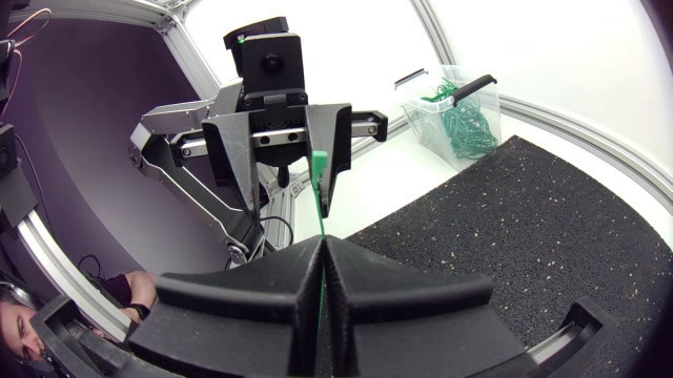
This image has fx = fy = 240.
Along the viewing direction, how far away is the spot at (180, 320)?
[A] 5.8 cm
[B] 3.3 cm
[B]
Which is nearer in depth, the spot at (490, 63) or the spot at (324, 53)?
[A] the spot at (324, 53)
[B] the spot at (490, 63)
[B]
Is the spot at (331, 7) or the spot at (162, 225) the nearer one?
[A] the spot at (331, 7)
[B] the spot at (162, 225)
[A]
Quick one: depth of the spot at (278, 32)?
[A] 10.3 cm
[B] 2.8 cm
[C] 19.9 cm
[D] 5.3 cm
[C]
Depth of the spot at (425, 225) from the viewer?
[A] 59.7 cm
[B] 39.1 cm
[B]
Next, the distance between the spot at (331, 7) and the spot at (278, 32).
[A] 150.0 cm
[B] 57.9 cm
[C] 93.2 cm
[B]
